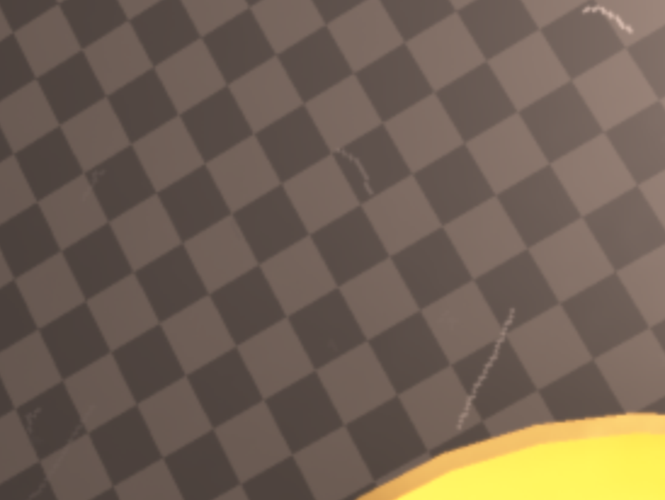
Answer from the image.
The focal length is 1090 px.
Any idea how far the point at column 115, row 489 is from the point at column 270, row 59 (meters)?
Roughly 0.095 m.
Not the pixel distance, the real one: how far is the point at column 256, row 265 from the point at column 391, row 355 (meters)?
About 0.034 m, straight-line.
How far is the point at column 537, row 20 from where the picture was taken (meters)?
Looks like 0.217 m.
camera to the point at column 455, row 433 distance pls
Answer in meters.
That's 0.216 m.
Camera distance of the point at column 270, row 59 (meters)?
About 0.228 m.
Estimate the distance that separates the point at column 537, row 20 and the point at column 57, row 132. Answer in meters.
I get 0.105 m.
